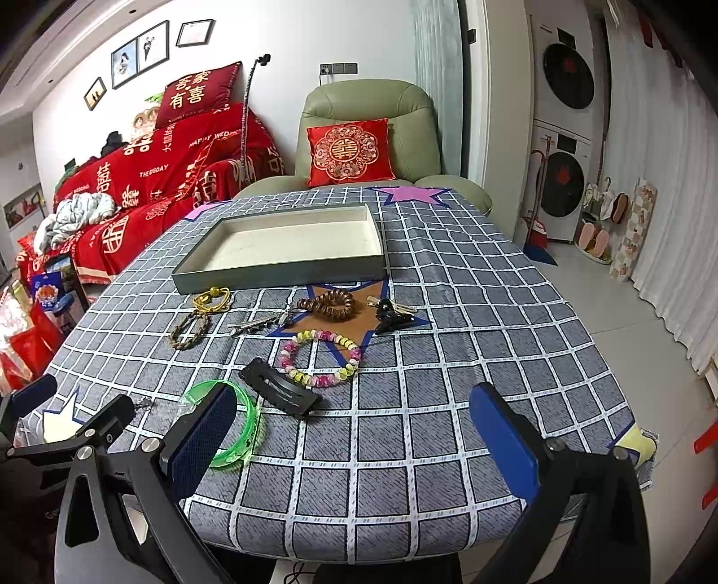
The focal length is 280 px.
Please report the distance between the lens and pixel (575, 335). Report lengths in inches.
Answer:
I'd estimate 9.4 in.
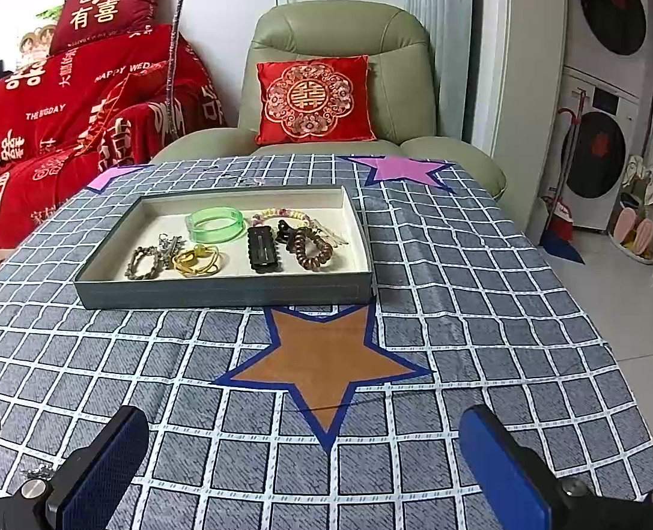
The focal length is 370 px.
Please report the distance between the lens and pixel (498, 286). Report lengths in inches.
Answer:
I'd estimate 15.0 in.
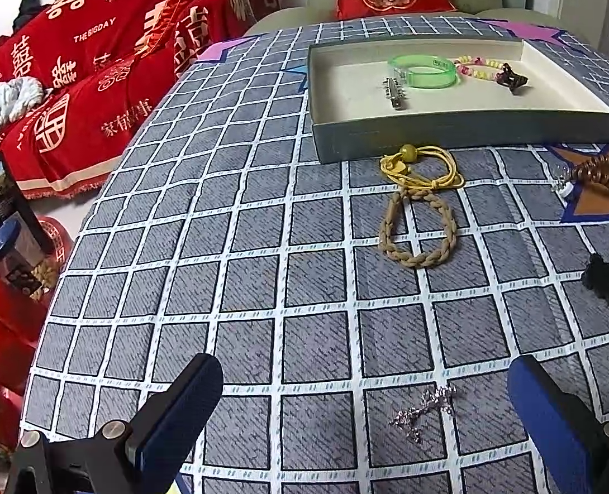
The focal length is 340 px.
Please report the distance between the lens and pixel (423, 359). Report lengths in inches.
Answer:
I'd estimate 6.0 in.
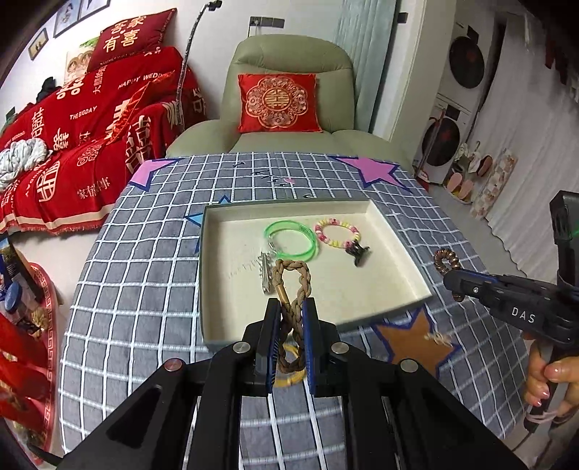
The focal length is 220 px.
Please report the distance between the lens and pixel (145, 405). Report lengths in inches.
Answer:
I'd estimate 1.7 in.
